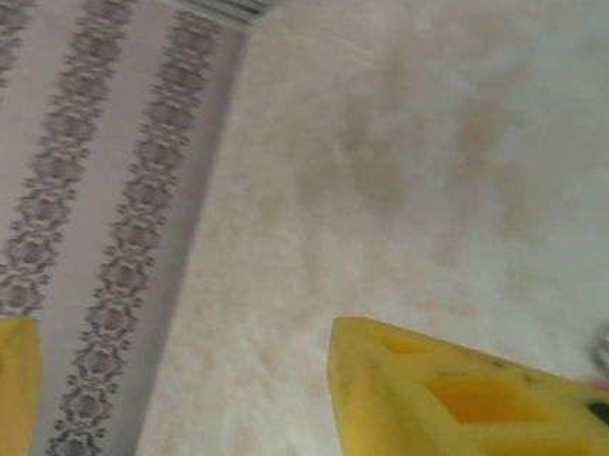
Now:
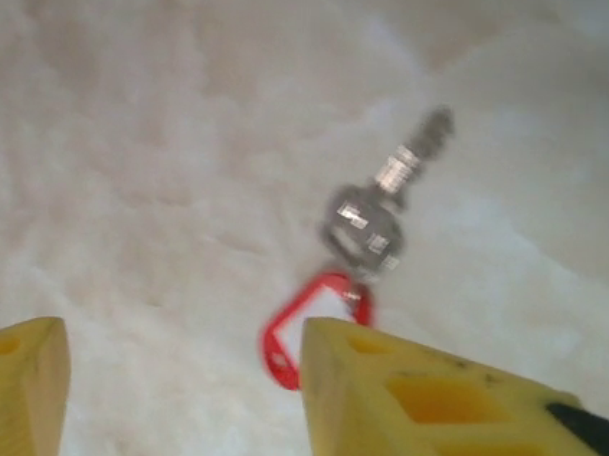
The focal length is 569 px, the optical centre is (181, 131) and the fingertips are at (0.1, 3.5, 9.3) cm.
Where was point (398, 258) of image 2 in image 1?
out of view
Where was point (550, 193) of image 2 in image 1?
out of view
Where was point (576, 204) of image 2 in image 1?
out of view
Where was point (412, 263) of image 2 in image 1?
out of view
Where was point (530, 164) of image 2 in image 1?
out of view
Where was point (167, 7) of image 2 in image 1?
[474, 165]
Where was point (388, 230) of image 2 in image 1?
out of view
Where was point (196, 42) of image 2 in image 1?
[496, 195]
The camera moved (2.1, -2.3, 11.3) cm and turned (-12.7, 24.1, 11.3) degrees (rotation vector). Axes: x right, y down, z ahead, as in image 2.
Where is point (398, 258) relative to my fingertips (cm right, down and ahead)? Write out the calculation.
Same point in image 1: out of view, so can't triangulate
Estimated depth ≈ 15.5 cm
Right of the camera = (x - centre x) * depth / focal length = (398 - 181) * 15.5 / 569 = 5.9 cm
Down from the camera = (y - centre y) * depth / focal length = (258 - 131) * 15.5 / 569 = 3.5 cm
From the fingertips = (right, down, depth) - fingertips = (5.9, 3.5, 15.5) - (0.1, 3.5, 9.3) = (5.8, 0.0, 6.2) cm
Between the fingers? no
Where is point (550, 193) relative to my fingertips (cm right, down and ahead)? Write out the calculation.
Same point in image 1: out of view, so can't triangulate
Estimated depth ≈ 12.6 cm
Right of the camera = (x - centre x) * depth / focal length = (550 - 181) * 12.6 / 569 = 8.2 cm
Down from the camera = (y - centre y) * depth / focal length = (193 - 131) * 12.6 / 569 = 1.4 cm
From the fingertips = (right, down, depth) - fingertips = (8.2, 1.4, 12.6) - (0.1, 3.5, 9.3) = (8.1, -2.1, 3.3) cm
Between the fingers? no
